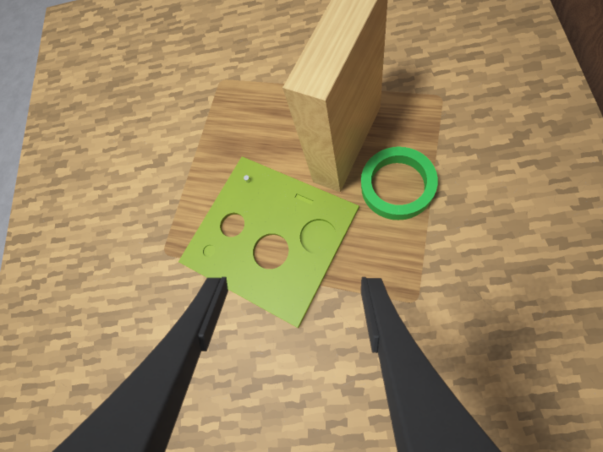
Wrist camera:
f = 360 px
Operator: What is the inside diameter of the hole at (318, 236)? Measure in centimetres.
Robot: 5.2 cm
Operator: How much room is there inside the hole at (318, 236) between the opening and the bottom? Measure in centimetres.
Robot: 0.7 cm
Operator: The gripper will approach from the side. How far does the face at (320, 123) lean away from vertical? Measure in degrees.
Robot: 0 degrees
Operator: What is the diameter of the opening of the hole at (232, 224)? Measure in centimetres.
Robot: 3.8 cm
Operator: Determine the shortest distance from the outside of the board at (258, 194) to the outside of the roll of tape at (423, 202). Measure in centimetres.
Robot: 1.1 cm
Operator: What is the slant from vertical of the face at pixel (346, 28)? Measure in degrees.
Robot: 90 degrees
